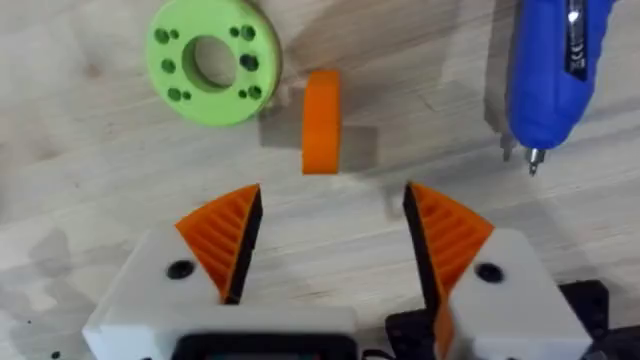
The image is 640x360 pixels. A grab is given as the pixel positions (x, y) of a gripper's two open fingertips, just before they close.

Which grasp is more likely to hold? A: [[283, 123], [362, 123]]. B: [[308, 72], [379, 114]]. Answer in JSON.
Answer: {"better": "A", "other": "slips"}

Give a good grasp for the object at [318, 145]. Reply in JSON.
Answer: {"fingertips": [[288, 122], [357, 121]]}

